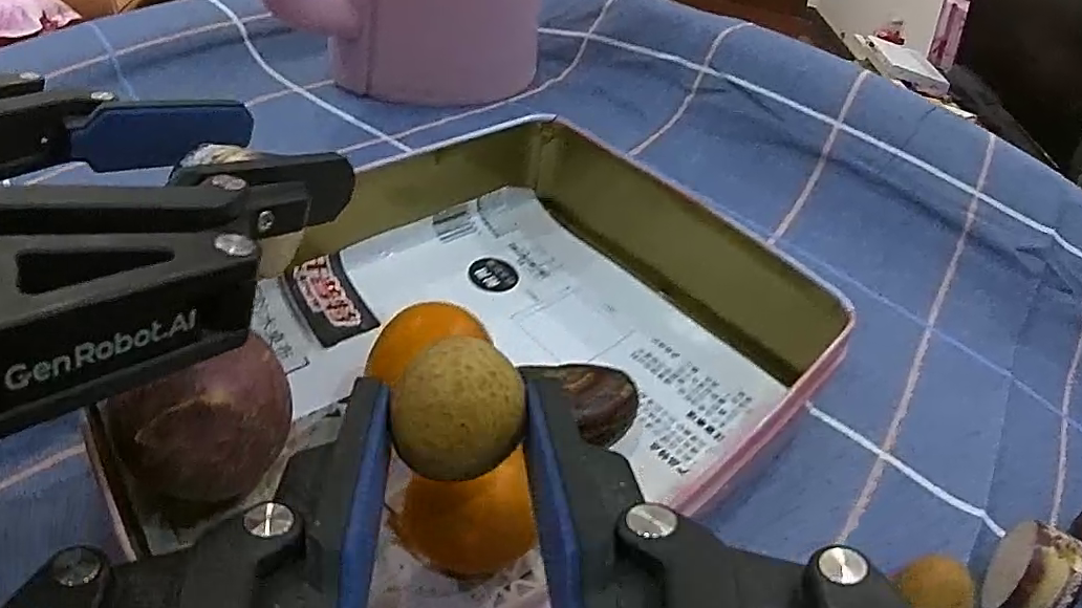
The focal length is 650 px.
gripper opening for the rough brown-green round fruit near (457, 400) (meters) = 0.024
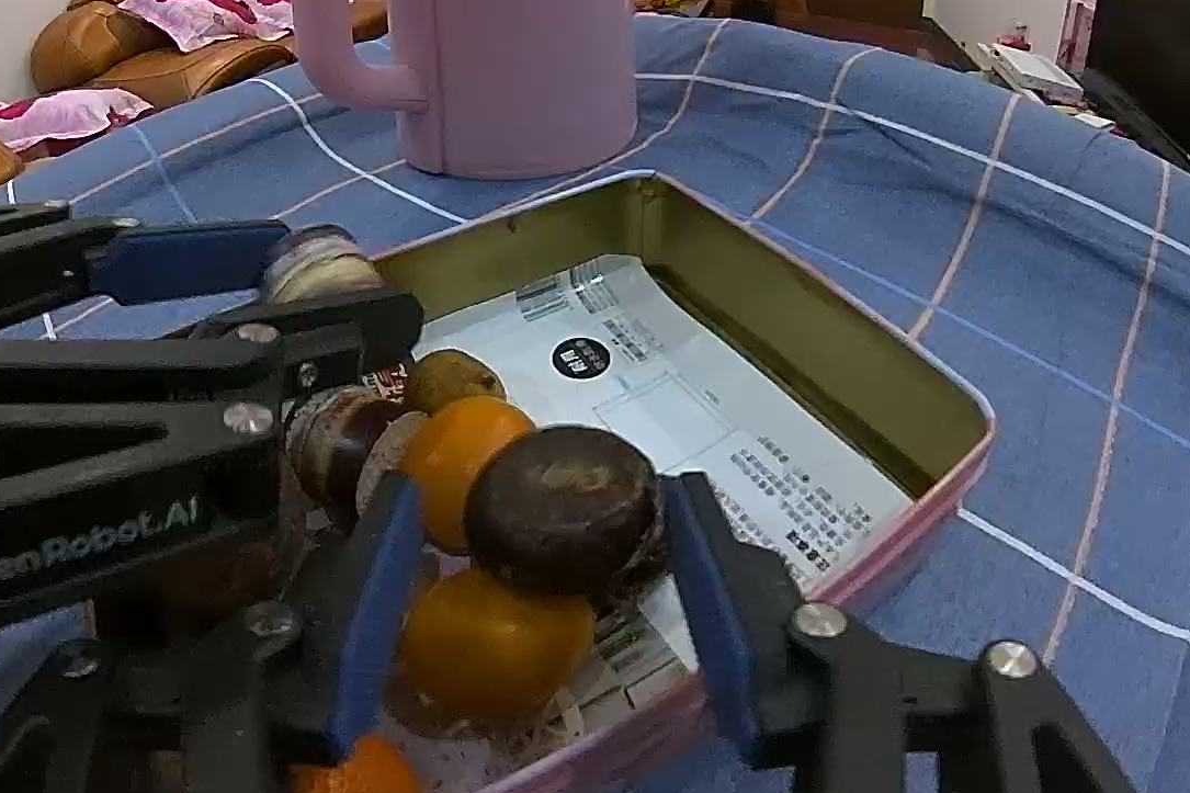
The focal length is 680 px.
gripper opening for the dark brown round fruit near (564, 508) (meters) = 0.031
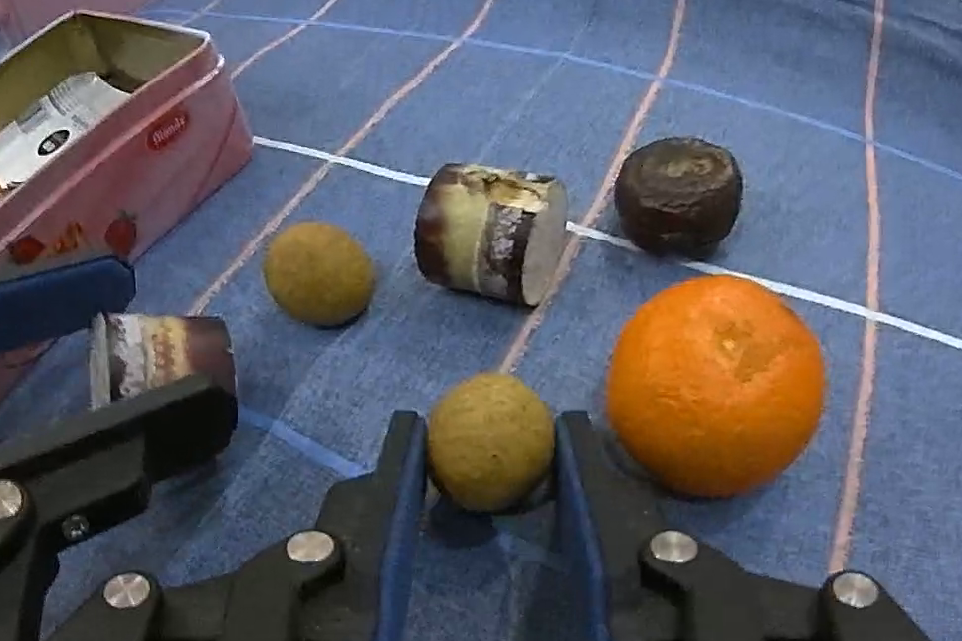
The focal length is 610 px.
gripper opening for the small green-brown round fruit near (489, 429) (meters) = 0.024
